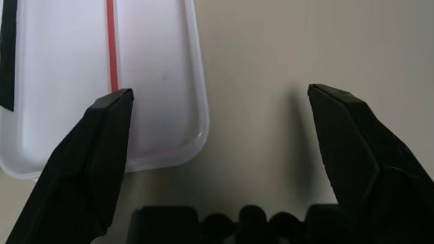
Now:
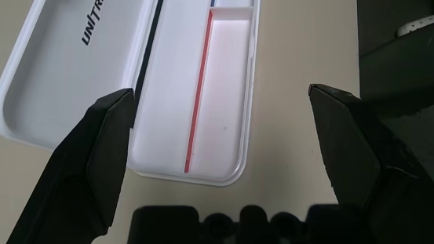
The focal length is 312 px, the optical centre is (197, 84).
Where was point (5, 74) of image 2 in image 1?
out of view
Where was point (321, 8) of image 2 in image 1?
out of view
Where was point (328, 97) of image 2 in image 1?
on the gripper
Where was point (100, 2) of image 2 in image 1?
out of view
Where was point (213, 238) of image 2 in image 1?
on the gripper
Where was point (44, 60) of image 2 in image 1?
out of view
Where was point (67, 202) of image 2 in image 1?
on the gripper
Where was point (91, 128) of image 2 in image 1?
on the gripper
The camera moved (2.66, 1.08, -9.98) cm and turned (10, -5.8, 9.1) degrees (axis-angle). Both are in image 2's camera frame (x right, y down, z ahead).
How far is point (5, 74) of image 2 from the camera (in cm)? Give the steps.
Same point in image 1: out of view, so can't triangulate
Estimated depth ≈ 15.8 cm
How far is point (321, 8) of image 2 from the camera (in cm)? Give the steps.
Same point in image 1: out of view, so can't triangulate
Estimated depth ≈ 24.7 cm
